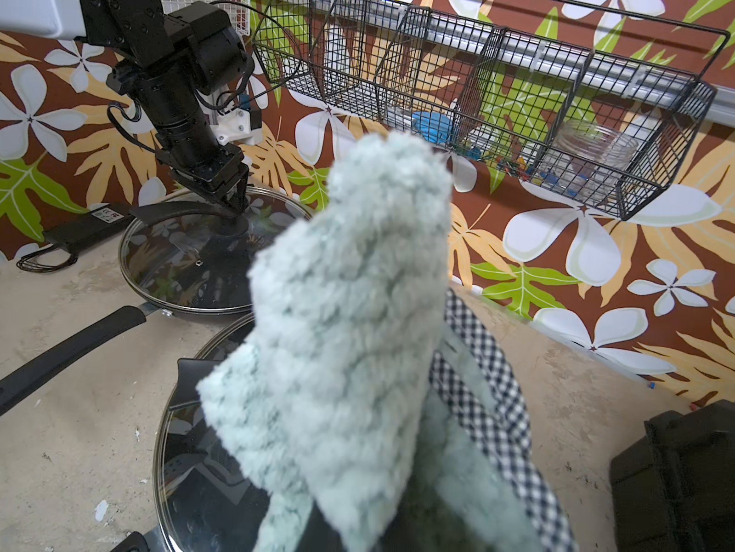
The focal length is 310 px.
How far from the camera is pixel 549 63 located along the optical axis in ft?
1.390

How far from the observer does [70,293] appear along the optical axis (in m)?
0.479

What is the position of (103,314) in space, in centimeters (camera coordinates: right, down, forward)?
(-41.6, 5.6, 46.7)

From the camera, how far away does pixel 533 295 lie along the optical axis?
63.4 cm

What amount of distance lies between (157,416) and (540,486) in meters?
0.456

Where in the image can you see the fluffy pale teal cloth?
(345, 335)

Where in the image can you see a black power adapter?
[91,220]

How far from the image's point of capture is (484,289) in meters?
0.683

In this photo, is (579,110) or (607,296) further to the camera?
(607,296)

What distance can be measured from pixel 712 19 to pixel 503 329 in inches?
17.84

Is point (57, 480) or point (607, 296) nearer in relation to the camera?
point (57, 480)

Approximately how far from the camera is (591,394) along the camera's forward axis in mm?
534

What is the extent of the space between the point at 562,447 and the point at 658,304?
28.5 cm

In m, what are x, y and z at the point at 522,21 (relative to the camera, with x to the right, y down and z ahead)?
(0.214, -0.328, 0.436)

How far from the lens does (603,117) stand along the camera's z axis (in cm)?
44.2

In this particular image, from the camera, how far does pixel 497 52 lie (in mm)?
442

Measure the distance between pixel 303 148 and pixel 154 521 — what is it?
673mm

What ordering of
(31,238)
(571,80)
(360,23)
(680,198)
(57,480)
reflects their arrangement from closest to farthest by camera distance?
(57,480)
(571,80)
(680,198)
(360,23)
(31,238)

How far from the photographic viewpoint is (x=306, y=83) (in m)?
0.633
